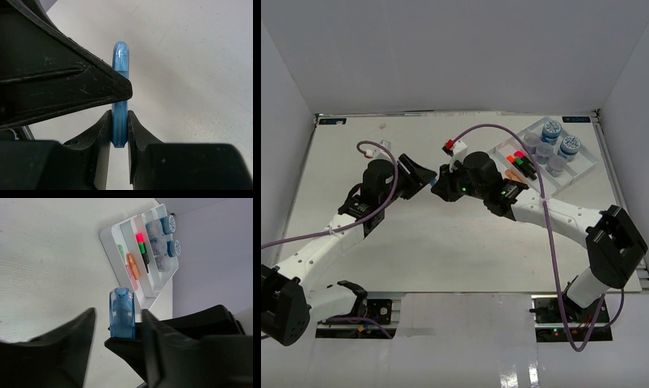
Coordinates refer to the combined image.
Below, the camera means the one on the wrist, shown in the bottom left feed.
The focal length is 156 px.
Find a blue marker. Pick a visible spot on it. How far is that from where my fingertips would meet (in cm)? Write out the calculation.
Where the fingertips would meet: pixel (117, 312), depth ≈ 14.9 cm
Blue marker: pixel (123, 304), depth ≈ 13.4 cm
Ahead = object depth - fingertip depth = 13.4 - 14.9 = -1.5 cm
Right of the fingertips ≈ 0.5 cm
Down from the fingertips ≈ -0.8 cm
Total distance = √(ahead² + right² + down²) = √((-1.5)² + 0.5² + (-0.8)²) = 1.8 cm
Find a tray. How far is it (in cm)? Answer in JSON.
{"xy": [106, 237], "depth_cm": 37.6}
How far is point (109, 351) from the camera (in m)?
0.412
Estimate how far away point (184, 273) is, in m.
0.770
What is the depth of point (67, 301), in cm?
31.9
